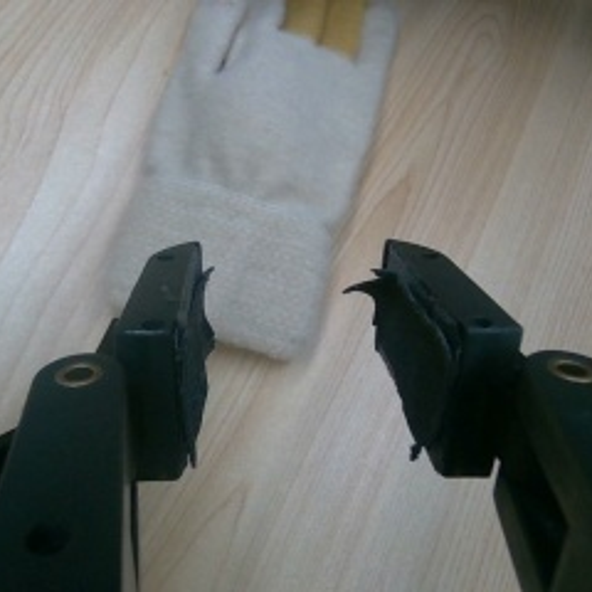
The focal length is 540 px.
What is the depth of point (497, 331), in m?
0.078
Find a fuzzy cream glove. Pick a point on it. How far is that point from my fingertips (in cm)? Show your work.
Where the fingertips would meet: pixel (280, 273), depth ≈ 10.8 cm
Fuzzy cream glove: pixel (265, 117), depth ≈ 23.1 cm
Forward = object depth - fingertip depth = 23.1 - 10.8 = 12.3 cm
Right of the fingertips ≈ -0.1 cm
Down from the fingertips ≈ -7.3 cm
Total distance = √(forward² + right² + down²) = √(12.3² + (-0.1)² + (-7.3)²) = 14.3 cm
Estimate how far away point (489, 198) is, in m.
0.235
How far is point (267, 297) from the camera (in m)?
0.202
